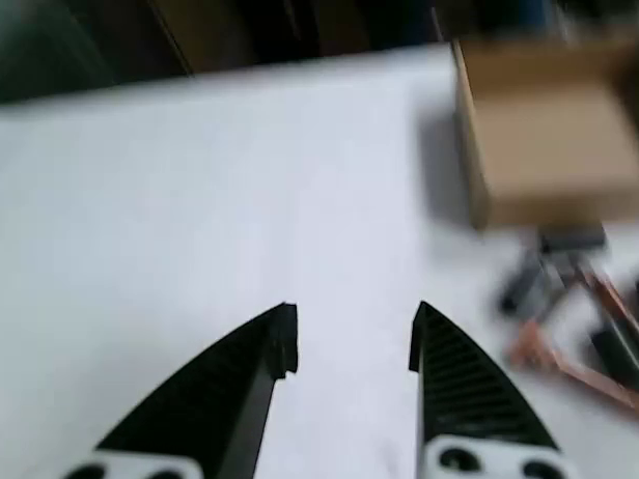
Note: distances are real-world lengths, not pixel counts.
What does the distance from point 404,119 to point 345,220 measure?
0.351ft

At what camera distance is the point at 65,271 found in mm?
335

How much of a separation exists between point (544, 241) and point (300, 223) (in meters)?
0.156

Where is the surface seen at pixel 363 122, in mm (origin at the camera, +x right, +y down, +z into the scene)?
(35, -94, 376)

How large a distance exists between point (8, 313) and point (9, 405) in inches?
2.61

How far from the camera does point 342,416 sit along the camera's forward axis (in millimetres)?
250

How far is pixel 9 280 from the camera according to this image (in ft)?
1.114

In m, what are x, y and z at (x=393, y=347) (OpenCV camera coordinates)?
(0.042, 0.061, 0.265)

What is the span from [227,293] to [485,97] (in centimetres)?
25.0

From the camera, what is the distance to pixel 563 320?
0.848 ft

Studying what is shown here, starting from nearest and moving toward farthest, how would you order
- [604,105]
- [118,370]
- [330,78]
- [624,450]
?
[624,450] → [118,370] → [604,105] → [330,78]

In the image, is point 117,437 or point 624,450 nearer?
point 117,437

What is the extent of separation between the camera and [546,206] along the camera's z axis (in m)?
0.279

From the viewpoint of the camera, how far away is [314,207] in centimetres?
33.2

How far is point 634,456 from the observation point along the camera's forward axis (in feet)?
0.722

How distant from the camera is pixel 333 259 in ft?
0.995

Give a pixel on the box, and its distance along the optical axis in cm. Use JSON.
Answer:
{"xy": [553, 145], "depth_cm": 32.9}

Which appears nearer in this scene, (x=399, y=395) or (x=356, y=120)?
(x=399, y=395)
